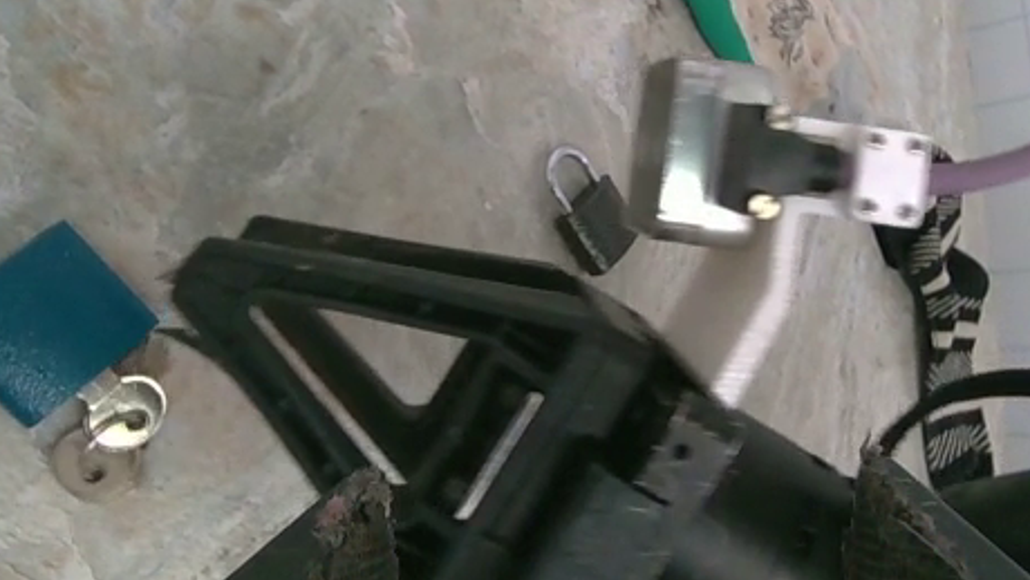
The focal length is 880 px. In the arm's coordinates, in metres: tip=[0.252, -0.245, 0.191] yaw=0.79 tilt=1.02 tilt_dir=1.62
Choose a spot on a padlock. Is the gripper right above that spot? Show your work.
Padlock: pixel (598, 225)
Spot straight below the gripper: (78, 445)
Gap right in the image ~ 0.174 m
Gap up in the image ~ 0.078 m
Image right, in the arm's axes = (cos(yaw), sin(yaw)) = (cos(0.79), sin(0.79)) = (0.704, 0.710)
Image up, in the arm's axes = (-sin(yaw), cos(yaw)) = (-0.710, 0.704)
Move = gap right * image right + gap up * image up = 0.174 * (0.704, 0.710) + 0.078 * (-0.710, 0.704) = (0.067, 0.178) m
Target = tip + move = (0.252, -0.245) + (0.067, 0.178) = (0.319, -0.067) m
Length of the move = sqrt(0.067**2 + 0.178**2) = 0.190 m
Lined up (within 0.02 m)? 0.190 >= 0.02, so no
